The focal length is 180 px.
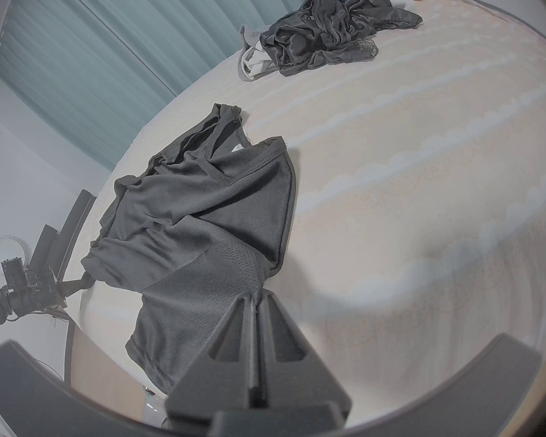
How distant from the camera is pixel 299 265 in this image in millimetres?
123

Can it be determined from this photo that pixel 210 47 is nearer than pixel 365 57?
No

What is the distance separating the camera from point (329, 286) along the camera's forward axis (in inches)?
4.25

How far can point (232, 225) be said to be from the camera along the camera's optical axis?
5.92 inches

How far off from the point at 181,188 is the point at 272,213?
0.479 ft

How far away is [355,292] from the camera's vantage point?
99 mm

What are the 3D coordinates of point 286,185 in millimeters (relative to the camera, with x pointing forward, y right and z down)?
(146, 11, -27)

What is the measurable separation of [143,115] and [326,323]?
2.147m

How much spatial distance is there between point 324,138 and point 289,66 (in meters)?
0.208

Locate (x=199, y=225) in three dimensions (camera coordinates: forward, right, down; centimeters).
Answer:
(15.2, -6.6, 0.7)

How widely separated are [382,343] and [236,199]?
15.3 cm

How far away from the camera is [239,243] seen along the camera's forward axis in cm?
12.8

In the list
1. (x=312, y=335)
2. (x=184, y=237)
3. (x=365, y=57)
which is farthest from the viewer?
(x=365, y=57)

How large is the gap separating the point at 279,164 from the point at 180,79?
67.97 inches

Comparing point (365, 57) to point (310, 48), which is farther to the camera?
point (310, 48)

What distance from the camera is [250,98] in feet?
0.955

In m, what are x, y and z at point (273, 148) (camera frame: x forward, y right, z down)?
(0.145, 0.001, -0.060)

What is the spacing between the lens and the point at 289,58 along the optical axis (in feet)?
0.767

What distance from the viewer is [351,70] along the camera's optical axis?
0.193 m

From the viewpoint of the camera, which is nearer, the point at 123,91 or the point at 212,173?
the point at 212,173

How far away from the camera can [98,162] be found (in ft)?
5.649

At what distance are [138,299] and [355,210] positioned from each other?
0.264 metres

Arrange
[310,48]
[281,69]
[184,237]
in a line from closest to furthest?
[184,237] < [310,48] < [281,69]
